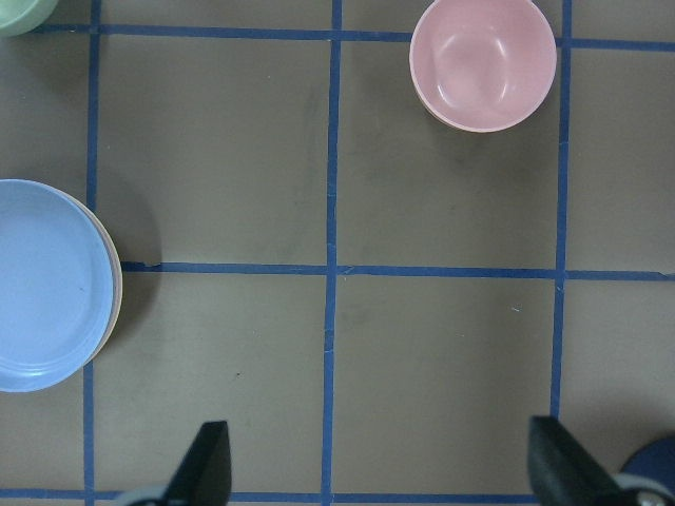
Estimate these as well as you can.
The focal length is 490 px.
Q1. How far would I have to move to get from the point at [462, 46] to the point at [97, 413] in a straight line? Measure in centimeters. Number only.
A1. 52.9

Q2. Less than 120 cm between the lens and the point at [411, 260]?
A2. yes

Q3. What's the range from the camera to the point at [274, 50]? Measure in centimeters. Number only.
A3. 49.7

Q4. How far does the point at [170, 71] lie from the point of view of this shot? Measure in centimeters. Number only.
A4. 49.5

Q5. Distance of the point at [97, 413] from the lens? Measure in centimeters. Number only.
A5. 50.4

